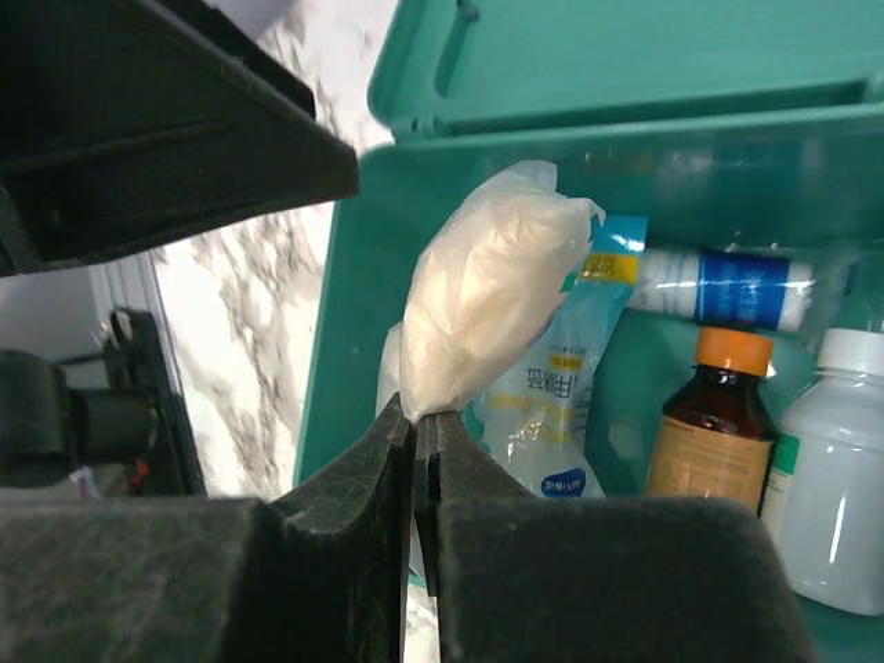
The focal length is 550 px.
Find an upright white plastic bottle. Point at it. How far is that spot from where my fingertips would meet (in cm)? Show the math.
Where the fingertips would meet: pixel (419, 400), depth ≈ 14.9 cm
Upright white plastic bottle: pixel (843, 484), depth ≈ 19.0 cm
Forward = object depth − fingertip depth = 19.0 − 14.9 = 4.1 cm
Right of the fingertips ≈ 14.8 cm
Down from the fingertips ≈ 3.5 cm
Straight-line distance = √(forward² + right² + down²) = √(4.1² + 14.8² + 3.5²) = 15.8 cm
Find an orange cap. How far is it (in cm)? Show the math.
Location: (735, 351)
Opposite edges: (729, 370), (738, 332)
Size in pixels = √((738 − 729)² + (370 − 332)²) = 39 px
Real size ≈ 1.6 cm
Depth = focal length × real size / size in pixels = 550 × 1.6 / 39 = 22.6 cm
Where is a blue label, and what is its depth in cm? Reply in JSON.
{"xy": [732, 287], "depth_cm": 22.5}
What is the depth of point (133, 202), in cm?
12.9
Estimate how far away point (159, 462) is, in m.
0.443
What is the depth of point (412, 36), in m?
0.244
